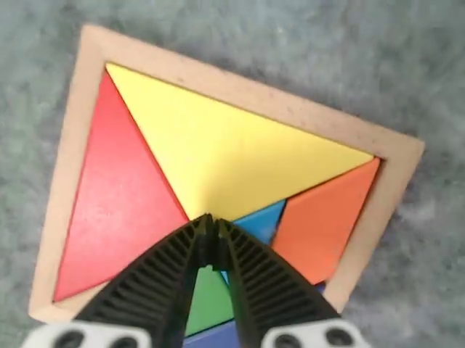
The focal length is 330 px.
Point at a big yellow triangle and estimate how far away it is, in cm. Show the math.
Pixel: (217, 153)
Edge pixels: (203, 213), (240, 109)
Span in the image = sqrt((240 - 203)^2 + (213 - 109)^2) = 110 px
True span ≈ 4.0 cm
Distance from the camera = focal length * true span / span in the image = 330 * 4.0 / 110 = 12.0 cm
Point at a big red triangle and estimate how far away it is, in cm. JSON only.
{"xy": [119, 196], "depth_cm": 12.1}
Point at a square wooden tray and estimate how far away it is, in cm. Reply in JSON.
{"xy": [254, 90], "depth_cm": 11.1}
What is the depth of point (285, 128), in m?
0.113
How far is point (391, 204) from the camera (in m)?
0.117
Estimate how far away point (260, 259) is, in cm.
10.4
